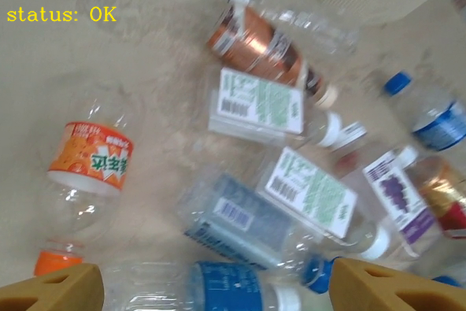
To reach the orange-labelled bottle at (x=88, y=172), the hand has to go left.
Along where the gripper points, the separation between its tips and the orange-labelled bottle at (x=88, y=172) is 13 centimeters.
